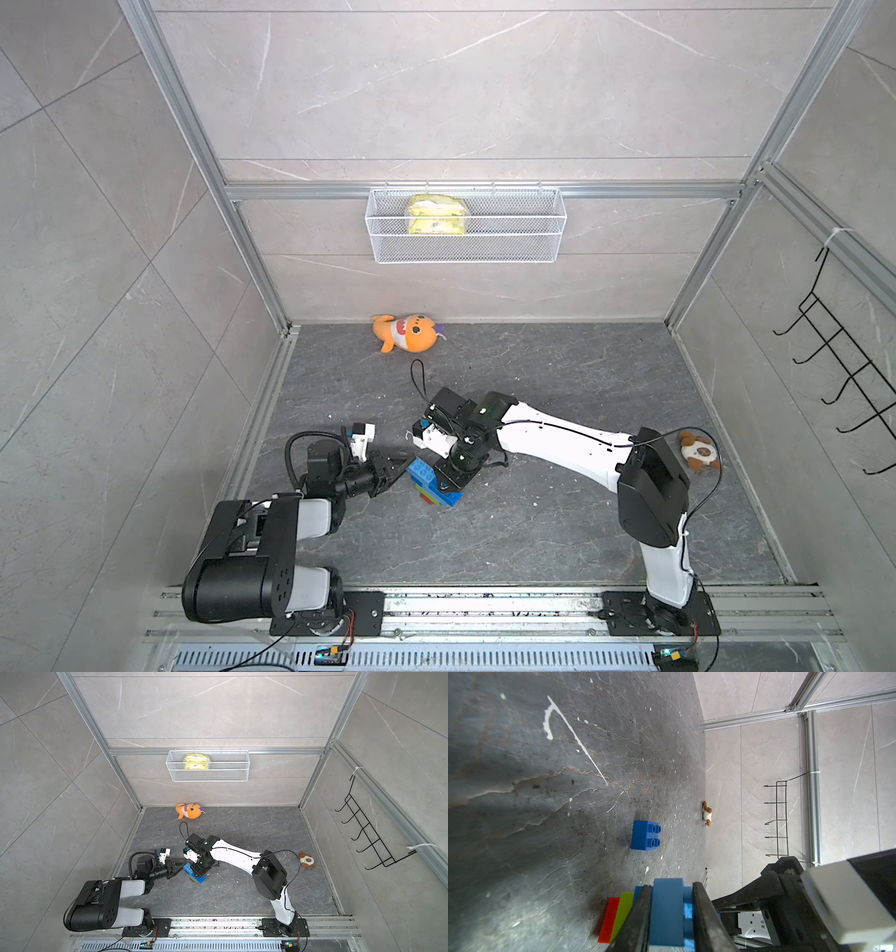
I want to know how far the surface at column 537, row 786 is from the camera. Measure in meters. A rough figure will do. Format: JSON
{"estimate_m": 0.09}
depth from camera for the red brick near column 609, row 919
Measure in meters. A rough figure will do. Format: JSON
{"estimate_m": 0.14}
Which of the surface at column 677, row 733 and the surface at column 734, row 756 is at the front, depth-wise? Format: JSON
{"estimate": "surface at column 677, row 733"}
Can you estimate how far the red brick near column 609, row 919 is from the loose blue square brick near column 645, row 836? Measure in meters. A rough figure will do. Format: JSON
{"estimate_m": 0.08}
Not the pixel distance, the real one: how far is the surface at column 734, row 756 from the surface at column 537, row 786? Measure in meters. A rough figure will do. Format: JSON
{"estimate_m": 0.85}
